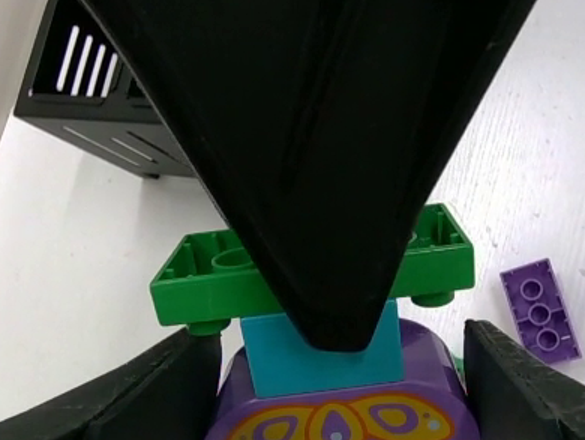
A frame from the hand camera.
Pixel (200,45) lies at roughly 85mm from the camera.
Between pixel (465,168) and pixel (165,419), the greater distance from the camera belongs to pixel (465,168).
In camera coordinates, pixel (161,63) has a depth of 83mm.
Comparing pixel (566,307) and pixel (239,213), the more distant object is pixel (566,307).
